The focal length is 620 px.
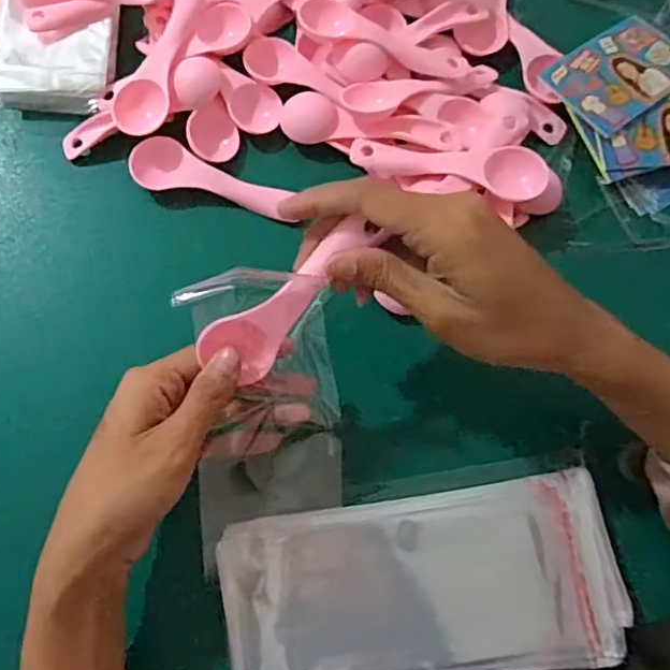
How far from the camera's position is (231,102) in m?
0.381

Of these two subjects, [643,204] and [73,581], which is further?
[643,204]

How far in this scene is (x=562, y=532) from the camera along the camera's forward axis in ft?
1.174

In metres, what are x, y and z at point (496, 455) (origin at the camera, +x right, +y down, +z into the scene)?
(0.088, 0.064, 0.384)

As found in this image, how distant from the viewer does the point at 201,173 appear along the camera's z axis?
381 mm

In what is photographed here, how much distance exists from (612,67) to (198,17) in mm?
272

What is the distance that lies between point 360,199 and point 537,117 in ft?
0.725

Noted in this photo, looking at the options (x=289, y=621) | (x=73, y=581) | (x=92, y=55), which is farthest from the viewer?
(x=92, y=55)

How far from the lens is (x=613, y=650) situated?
0.346 meters

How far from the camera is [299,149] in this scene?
0.401 meters

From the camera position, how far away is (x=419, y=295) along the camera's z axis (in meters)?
0.266

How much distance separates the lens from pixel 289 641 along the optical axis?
332 millimetres

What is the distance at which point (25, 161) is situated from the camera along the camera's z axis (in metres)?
0.395

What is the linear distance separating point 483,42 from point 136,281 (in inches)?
11.67

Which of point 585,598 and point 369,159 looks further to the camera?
point 369,159

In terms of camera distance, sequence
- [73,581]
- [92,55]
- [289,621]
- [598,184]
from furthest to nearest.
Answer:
[598,184], [92,55], [289,621], [73,581]

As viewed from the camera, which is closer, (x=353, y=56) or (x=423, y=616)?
(x=423, y=616)

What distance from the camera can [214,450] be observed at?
327 mm

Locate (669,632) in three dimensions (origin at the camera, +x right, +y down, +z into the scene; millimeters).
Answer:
(229, 203, 514)

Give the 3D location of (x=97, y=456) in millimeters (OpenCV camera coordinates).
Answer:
(-106, 52, 271)

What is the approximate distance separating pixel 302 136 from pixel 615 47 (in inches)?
8.53

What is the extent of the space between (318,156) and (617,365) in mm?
218

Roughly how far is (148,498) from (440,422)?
0.600ft
